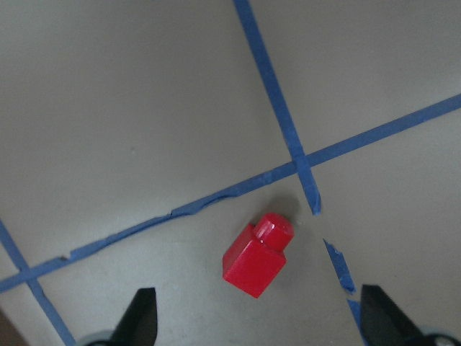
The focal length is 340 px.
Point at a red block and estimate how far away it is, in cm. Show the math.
Location: (253, 259)
Edge pixels: (234, 285), (286, 219)
Apparent size = sqrt((286 - 234)**2 + (285 - 219)**2) = 84 px
Physical size ~ 6.0 cm
Depth = focal length * physical size / apparent size = 340 * 6.0 / 84 = 24.3 cm
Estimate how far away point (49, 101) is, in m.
0.238
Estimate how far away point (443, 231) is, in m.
0.266
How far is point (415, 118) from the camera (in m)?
0.244
